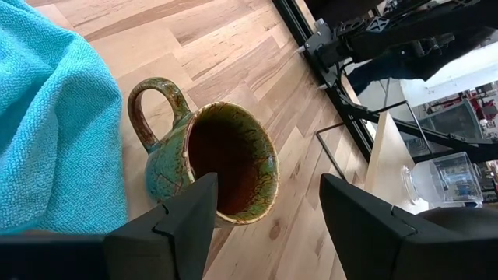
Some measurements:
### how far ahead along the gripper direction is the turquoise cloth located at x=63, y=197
71 mm.

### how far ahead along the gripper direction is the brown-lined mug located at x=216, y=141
147 mm.

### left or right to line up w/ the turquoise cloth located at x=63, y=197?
Left.

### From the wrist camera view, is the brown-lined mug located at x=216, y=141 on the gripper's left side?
Yes.

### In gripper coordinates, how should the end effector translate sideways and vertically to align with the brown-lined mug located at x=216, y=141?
46 mm to the left, 32 mm down.

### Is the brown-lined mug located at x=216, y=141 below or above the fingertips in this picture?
Above.

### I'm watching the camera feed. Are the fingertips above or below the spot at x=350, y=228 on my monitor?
Above.

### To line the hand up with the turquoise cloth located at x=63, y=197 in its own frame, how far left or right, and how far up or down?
157 mm to the left, 51 mm down.

